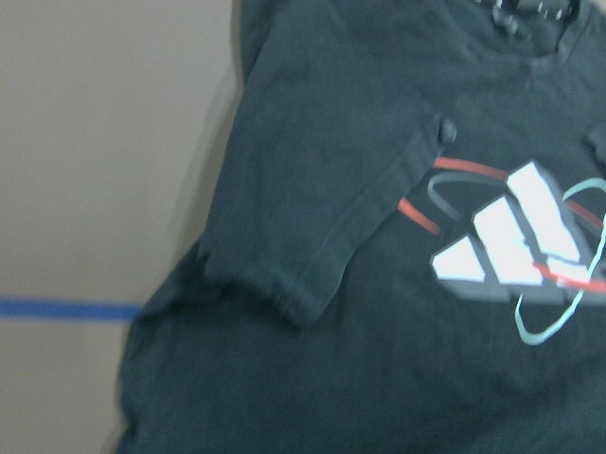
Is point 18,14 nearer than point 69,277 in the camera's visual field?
No

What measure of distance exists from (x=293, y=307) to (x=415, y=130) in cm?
16.0

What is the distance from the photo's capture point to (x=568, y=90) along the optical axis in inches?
15.21

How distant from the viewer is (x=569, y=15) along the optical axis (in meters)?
0.411

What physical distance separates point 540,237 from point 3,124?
0.358m

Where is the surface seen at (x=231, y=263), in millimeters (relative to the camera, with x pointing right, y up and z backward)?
(-41, -19, -250)

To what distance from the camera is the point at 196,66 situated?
0.281 metres

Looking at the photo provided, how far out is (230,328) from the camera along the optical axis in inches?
9.75

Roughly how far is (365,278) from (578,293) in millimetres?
174

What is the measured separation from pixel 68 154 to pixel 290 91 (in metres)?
0.142

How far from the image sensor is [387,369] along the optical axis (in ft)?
0.875

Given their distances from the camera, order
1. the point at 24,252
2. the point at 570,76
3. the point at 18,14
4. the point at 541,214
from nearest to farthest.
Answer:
the point at 24,252 < the point at 18,14 < the point at 541,214 < the point at 570,76

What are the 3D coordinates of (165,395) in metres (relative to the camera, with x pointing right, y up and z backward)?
(-0.071, -0.086, -0.228)

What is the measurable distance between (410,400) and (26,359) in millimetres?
211

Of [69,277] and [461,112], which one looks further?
[461,112]

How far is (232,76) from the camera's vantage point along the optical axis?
287 millimetres

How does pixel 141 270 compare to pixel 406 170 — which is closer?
pixel 141 270

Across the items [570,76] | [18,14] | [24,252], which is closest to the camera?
[24,252]

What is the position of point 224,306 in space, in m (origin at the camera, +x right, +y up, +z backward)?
(-0.045, -0.044, -0.250)

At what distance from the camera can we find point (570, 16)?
0.411m

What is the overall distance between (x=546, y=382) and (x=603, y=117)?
247 mm

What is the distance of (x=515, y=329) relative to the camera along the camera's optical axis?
0.304 meters

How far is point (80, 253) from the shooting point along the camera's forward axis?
0.234 m
